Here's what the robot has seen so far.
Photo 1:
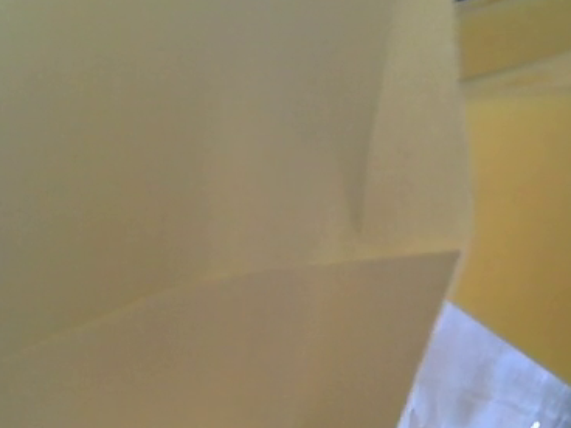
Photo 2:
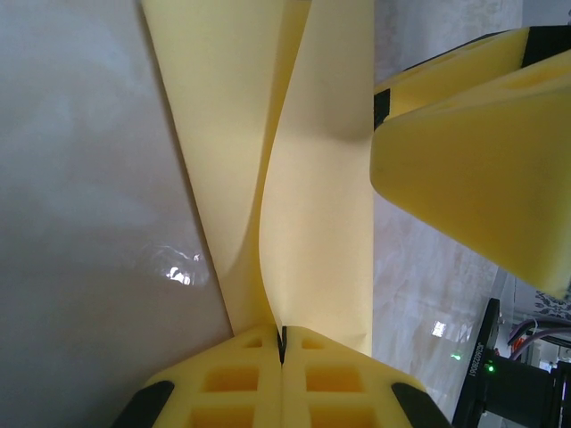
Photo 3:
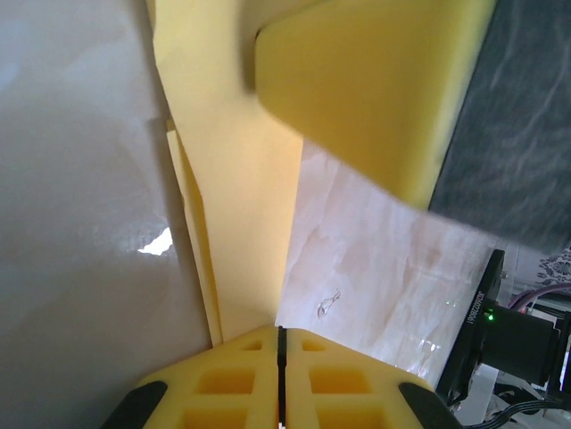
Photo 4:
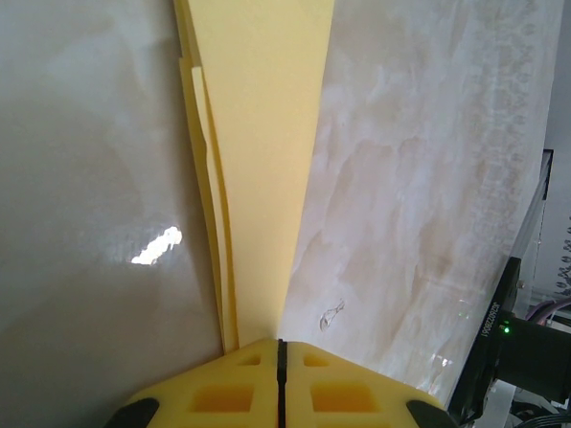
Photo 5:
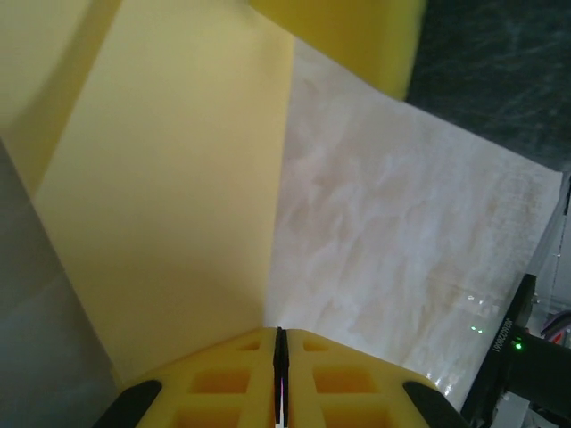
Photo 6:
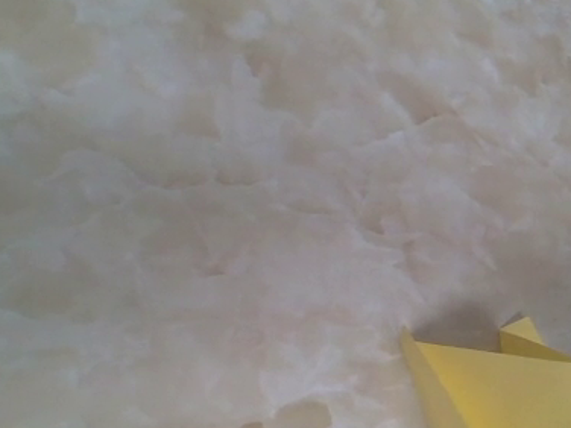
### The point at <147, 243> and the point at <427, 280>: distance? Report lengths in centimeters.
Approximately 13.8 cm.

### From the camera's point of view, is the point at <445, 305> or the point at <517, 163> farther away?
That would be the point at <517, 163>.

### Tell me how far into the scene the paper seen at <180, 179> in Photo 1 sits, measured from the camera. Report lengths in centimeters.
That's 9.2 cm.

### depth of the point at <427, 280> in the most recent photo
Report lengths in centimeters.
It's about 29.8 cm away.

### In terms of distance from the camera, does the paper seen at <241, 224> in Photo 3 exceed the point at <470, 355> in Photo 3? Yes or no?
no

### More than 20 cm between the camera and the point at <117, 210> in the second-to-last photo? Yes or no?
no

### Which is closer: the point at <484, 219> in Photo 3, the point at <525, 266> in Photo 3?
The point at <484, 219> in Photo 3, by the look of it.

